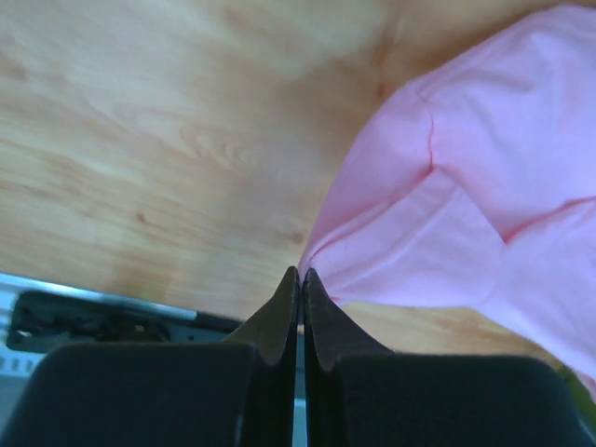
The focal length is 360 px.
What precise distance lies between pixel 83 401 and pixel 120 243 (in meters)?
0.30

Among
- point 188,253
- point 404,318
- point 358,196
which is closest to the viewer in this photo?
point 358,196

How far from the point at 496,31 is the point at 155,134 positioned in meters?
0.26

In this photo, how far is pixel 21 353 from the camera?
340mm

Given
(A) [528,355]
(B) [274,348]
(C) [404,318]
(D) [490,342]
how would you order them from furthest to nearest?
(A) [528,355], (D) [490,342], (C) [404,318], (B) [274,348]

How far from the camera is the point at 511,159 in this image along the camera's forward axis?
0.28 metres

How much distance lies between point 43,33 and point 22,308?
0.23 meters

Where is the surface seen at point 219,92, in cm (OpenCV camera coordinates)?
(-5.8, -9.1, 24.6)

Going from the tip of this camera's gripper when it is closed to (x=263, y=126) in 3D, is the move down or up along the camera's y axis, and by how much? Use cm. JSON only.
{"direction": "up", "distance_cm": 9.4}

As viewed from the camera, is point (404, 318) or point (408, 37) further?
point (404, 318)

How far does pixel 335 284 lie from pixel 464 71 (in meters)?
0.17

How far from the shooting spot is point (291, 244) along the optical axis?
0.34m

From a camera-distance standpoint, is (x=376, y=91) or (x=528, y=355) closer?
(x=376, y=91)

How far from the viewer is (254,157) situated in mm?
279

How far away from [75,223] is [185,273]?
9.7cm

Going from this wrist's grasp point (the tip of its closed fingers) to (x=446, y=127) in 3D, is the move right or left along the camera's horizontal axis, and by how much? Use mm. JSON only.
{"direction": "right", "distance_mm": 103}

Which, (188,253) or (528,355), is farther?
(528,355)

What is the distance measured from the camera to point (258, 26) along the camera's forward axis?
228mm

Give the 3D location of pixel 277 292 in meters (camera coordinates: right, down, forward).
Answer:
(-0.008, 0.021, 0.114)

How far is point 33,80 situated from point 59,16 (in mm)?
43

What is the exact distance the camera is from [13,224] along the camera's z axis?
0.27 m

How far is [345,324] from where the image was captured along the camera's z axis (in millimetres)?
89

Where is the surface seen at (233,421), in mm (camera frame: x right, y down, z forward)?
(-6, 16, 29)

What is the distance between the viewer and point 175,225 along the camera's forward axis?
29.9 centimetres

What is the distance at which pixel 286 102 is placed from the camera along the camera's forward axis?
0.853ft

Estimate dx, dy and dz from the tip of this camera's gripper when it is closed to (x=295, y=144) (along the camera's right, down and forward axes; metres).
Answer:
(-0.006, -0.083, 0.131)

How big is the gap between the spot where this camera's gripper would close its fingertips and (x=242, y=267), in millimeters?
199
